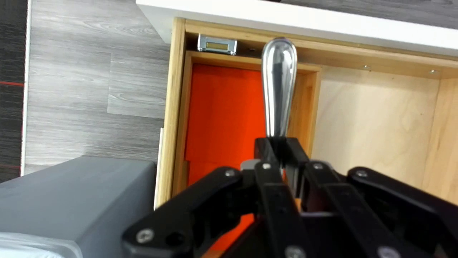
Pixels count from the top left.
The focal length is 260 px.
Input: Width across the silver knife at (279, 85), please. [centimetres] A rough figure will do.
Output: I'd say 2 centimetres.
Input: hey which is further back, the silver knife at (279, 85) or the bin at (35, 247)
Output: The bin is further away.
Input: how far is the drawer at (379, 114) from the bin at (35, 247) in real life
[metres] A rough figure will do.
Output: That's roughly 0.51 metres.
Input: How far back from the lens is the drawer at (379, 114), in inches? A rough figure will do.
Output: Roughly 15 inches.
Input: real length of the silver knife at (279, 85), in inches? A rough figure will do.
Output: Around 2 inches, longest side.
